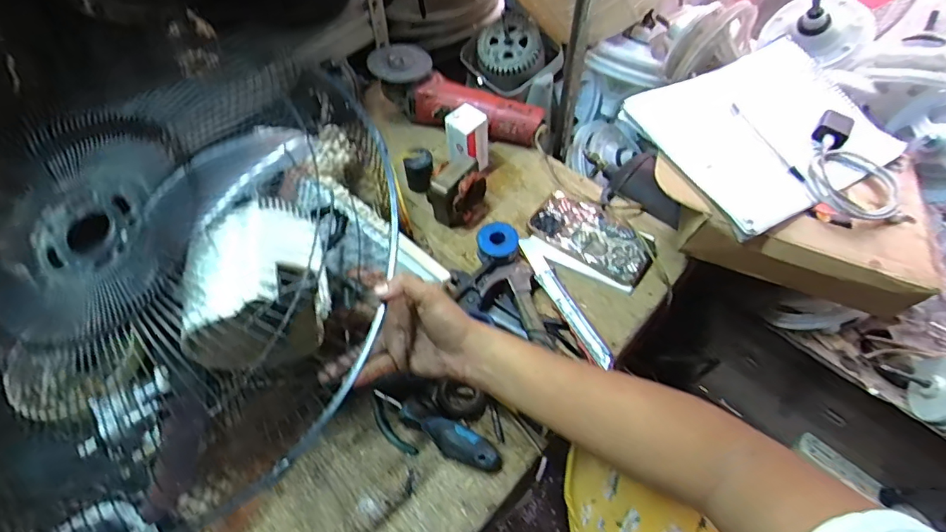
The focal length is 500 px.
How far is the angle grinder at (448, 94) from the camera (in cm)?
77.8
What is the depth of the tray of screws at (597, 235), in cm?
67.1
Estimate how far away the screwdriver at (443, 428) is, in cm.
53.4
